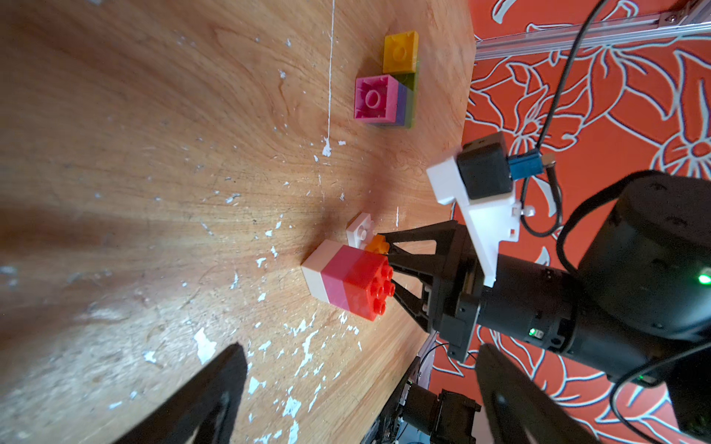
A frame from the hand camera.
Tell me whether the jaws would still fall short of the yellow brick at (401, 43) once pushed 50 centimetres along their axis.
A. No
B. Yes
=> A
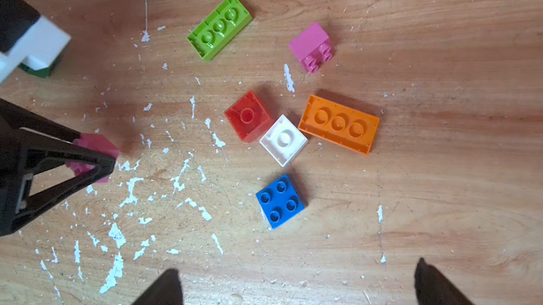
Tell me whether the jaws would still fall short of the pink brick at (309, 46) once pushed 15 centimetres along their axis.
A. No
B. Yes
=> B
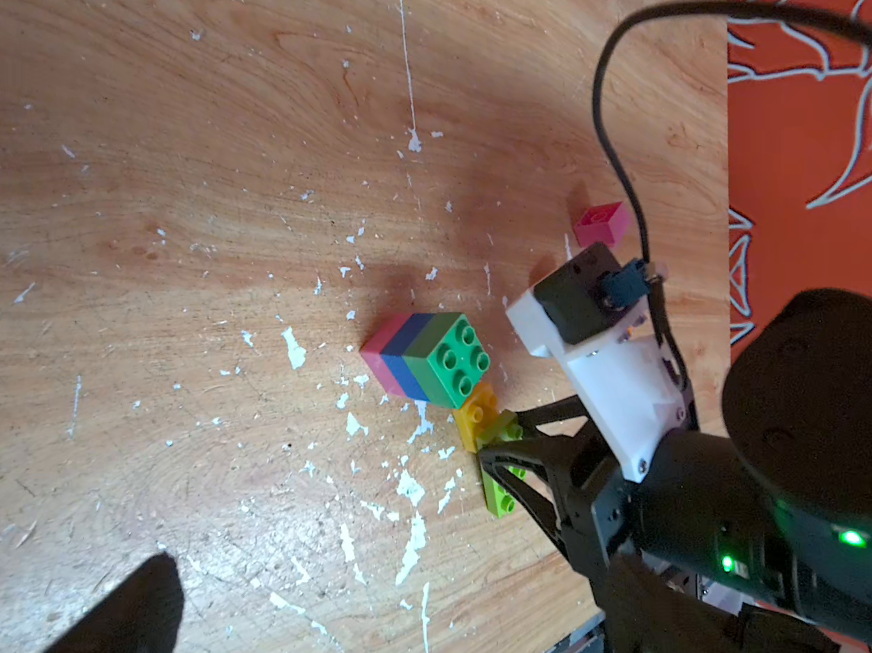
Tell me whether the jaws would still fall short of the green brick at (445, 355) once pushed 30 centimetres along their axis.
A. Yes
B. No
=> B
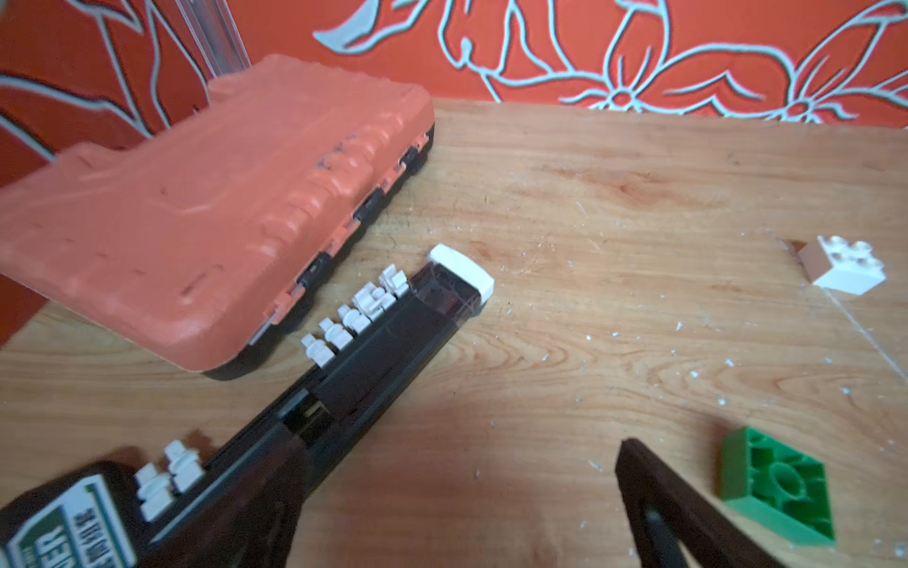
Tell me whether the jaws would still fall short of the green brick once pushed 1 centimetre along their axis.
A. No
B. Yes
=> B
